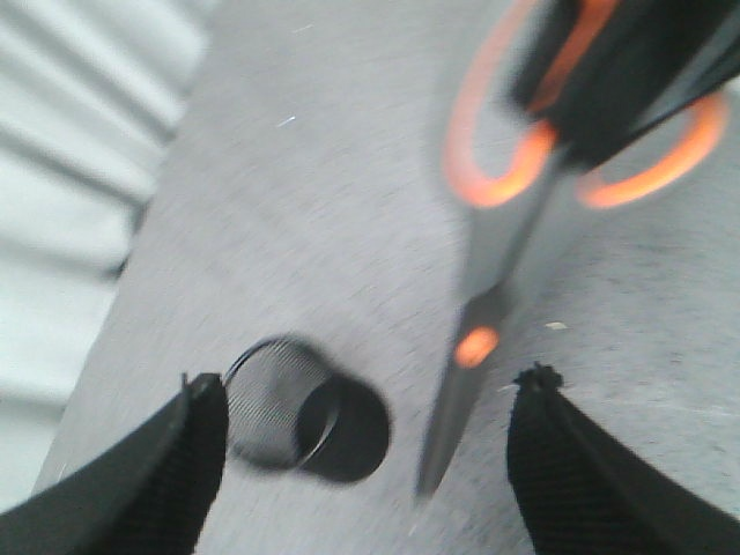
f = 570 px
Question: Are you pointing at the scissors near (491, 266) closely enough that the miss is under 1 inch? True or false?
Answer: false

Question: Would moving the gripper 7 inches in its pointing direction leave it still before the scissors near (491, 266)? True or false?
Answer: false

